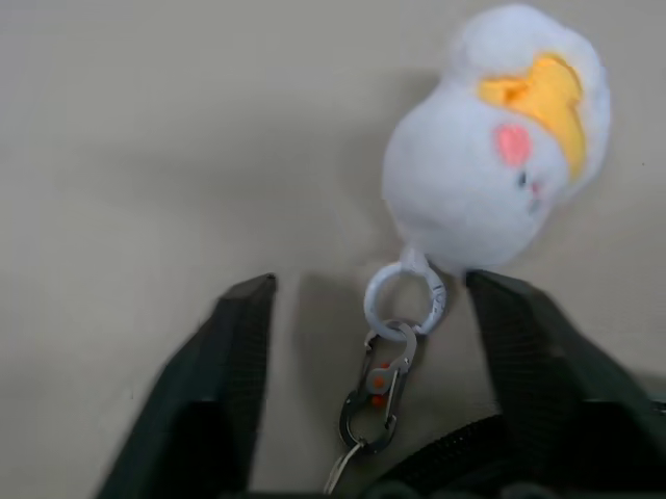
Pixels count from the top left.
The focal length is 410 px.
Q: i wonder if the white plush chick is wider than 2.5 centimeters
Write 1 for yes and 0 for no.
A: 1
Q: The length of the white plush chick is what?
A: Approximately 6.9 centimeters.
